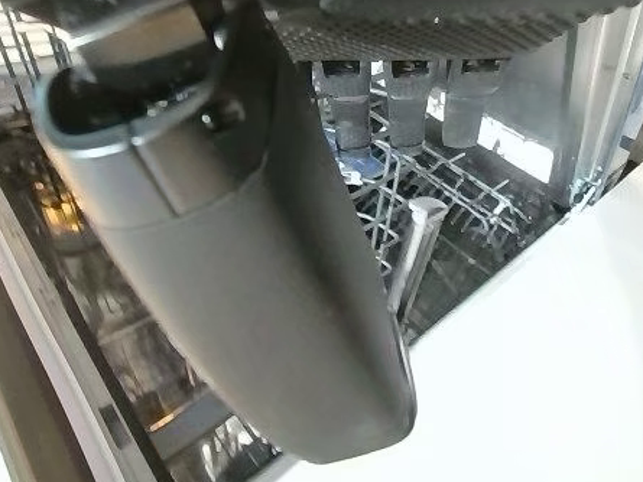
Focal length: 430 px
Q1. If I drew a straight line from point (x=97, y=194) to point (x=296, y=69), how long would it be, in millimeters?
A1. 31 millimeters

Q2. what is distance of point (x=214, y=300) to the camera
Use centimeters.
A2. 6.6 centimeters

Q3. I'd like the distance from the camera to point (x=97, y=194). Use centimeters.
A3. 5.9 centimeters

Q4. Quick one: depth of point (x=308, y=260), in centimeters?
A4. 6.6 centimeters

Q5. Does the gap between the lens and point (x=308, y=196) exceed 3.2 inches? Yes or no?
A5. no

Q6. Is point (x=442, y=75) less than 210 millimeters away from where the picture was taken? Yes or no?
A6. yes

